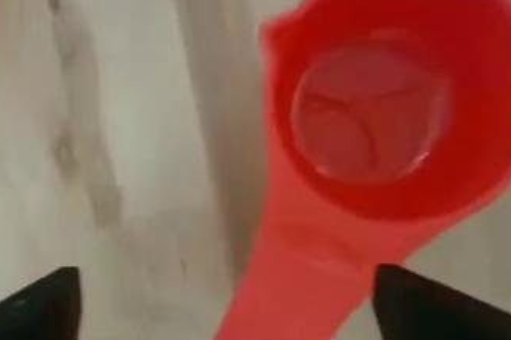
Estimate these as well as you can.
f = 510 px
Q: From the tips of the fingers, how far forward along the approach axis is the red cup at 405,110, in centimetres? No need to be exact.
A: ~8 cm
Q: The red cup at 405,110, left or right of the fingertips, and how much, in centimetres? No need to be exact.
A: Right: 7 cm
